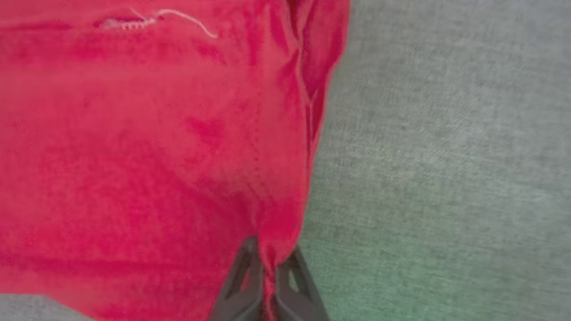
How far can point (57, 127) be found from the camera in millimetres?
123

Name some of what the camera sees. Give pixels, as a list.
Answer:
- loose white thread (186, 17)

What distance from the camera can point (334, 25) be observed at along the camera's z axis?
0.418 ft

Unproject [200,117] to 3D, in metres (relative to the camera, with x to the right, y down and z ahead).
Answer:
(-0.029, -0.015, 0.119)

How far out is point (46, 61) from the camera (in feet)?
0.417

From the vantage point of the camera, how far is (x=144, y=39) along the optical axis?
12.6 cm

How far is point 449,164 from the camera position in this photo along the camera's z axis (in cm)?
12.1

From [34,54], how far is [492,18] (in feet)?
0.558

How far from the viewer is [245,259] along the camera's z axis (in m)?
0.085

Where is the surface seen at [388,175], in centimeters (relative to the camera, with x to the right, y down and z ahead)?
(3.5, 0.5, 12.0)

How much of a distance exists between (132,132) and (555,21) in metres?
0.157

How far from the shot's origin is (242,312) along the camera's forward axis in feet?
0.220

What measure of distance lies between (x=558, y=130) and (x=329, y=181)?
80 mm

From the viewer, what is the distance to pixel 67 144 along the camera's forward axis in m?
0.122

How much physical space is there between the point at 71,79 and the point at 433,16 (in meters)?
0.134
